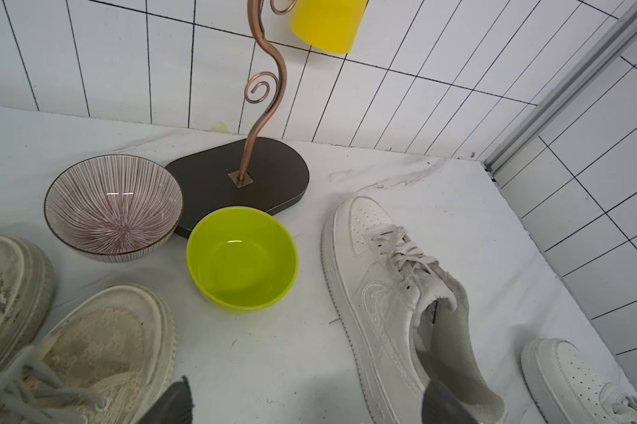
The fingertips would come level with the green bowl at column 242, row 251 after a forward move of 246 mm.
To reach the white shoe at column 402, row 305, the hand has to go right.
The horizontal offset in the image from the tool tip to the green bowl at column 242, row 251 is 63 mm left.
The approach-axis offset between the TCP and the white shoe at column 402, row 305 is 159 mm.
